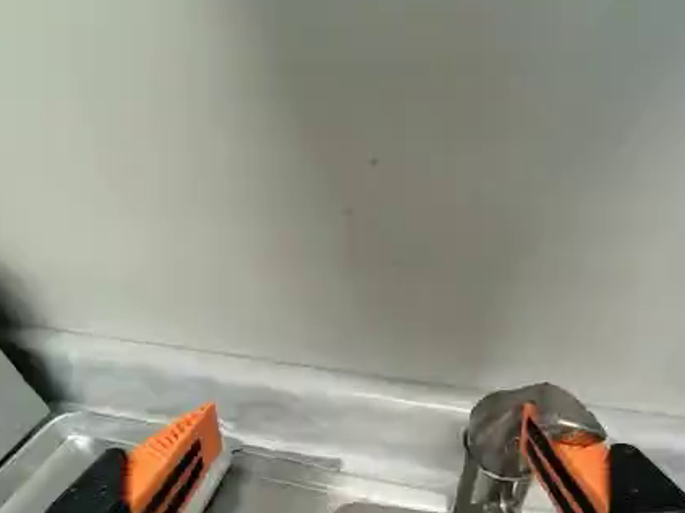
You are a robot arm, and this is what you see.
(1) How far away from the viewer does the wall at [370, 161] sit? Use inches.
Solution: About 10.6 in from the camera.
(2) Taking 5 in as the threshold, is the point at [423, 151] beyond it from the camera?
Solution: yes
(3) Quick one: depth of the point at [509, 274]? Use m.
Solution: I'd say 0.278 m.
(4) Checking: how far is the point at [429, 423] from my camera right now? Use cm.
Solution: 34.2 cm from the camera.
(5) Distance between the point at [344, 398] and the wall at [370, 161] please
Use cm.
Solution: It comes to 22.0 cm.
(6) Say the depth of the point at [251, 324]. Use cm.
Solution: Depth: 37.6 cm.
